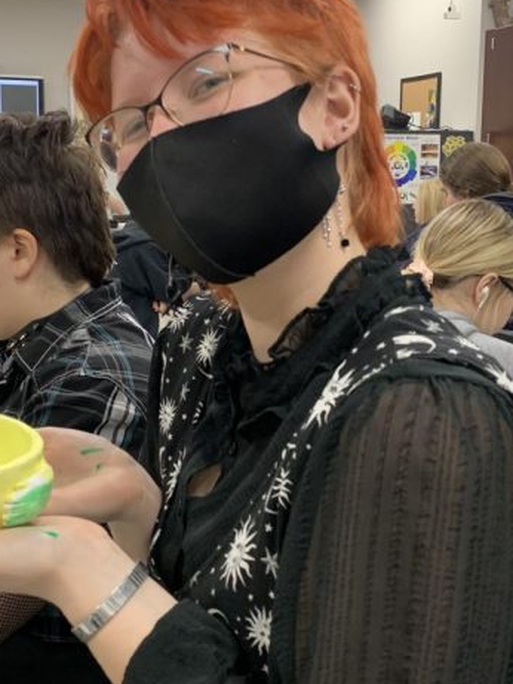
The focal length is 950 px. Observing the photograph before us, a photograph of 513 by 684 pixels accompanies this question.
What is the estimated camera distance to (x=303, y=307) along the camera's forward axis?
843 millimetres

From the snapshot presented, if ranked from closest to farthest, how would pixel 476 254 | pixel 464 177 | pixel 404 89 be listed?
pixel 476 254 → pixel 464 177 → pixel 404 89

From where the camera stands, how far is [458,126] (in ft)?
23.8

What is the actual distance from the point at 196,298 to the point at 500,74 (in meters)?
6.04

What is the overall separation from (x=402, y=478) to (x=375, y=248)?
1.00ft

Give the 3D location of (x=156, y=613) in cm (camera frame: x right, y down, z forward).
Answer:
(-7, 19, 67)

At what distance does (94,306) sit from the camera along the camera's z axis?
148 centimetres

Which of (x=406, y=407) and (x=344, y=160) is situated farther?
(x=344, y=160)

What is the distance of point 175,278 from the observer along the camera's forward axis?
10.1ft

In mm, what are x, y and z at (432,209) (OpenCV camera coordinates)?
(715, -540, 3863)

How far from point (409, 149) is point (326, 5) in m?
5.35

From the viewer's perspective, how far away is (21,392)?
4.59 ft

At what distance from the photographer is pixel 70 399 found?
1.33m

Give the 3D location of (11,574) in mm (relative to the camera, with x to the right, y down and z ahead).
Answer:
(-172, 162, 661)

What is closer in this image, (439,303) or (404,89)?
(439,303)

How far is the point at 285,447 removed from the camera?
74cm

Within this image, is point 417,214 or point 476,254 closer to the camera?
point 476,254

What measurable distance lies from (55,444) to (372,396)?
427 mm

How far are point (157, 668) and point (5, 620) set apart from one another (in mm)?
576

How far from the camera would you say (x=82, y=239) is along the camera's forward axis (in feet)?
4.97

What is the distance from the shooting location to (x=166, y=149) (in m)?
0.83

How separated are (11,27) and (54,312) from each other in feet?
26.4

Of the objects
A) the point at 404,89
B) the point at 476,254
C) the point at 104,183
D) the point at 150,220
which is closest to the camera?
the point at 150,220
